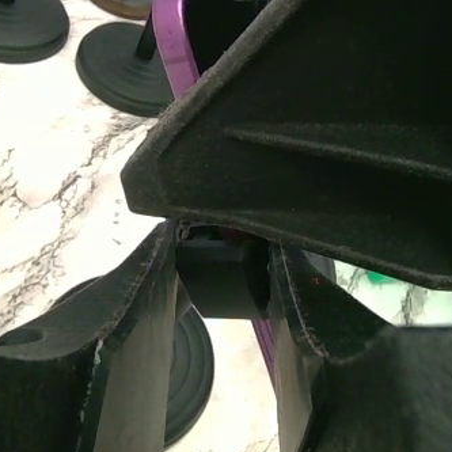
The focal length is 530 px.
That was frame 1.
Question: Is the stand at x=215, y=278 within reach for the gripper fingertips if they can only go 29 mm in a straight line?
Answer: Yes.

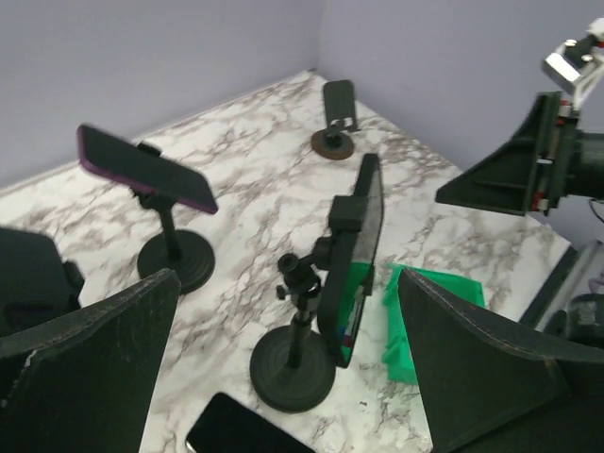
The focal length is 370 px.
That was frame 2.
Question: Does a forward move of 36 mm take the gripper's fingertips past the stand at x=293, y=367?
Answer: No.

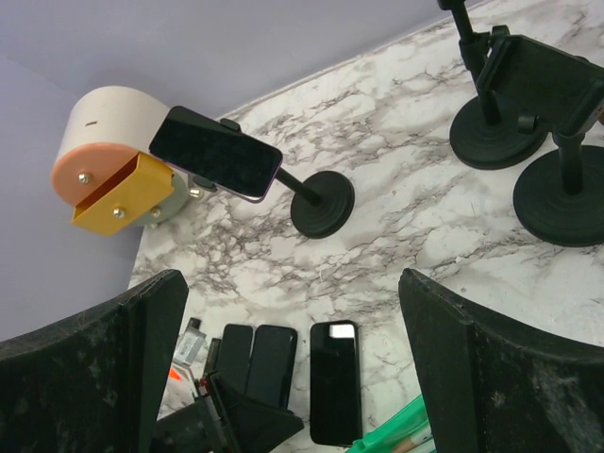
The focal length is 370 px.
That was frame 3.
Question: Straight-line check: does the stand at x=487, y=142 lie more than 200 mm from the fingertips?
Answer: Yes.

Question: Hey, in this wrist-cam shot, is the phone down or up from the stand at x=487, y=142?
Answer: down

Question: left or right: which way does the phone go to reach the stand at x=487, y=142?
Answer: right

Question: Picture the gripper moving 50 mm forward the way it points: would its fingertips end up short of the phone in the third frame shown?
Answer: No.

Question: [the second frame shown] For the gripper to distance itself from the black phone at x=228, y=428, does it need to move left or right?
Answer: right

